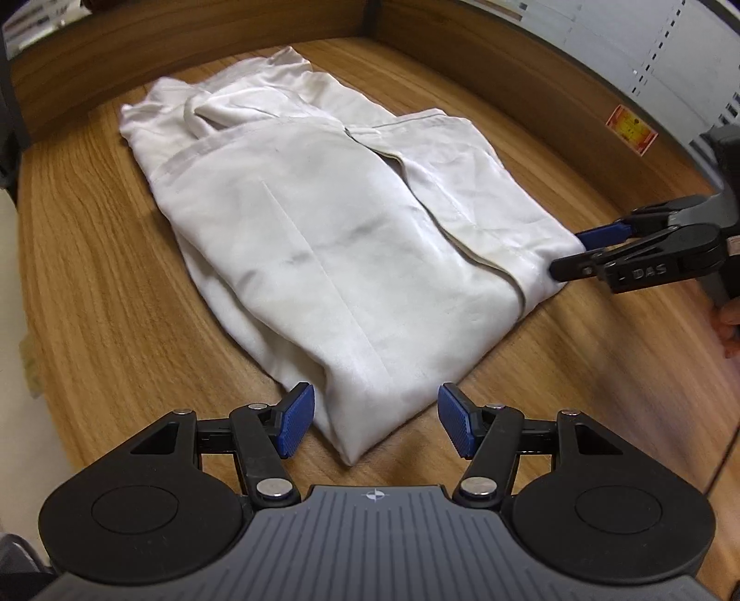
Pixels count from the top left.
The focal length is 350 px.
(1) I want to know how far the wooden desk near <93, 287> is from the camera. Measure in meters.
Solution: 0.168 m
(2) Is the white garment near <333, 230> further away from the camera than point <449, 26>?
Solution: no
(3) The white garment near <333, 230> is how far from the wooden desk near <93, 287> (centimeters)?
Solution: 16.7 cm
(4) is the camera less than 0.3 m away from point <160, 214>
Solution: yes
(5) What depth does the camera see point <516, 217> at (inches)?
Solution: 10.7 in
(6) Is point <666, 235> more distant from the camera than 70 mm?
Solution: yes
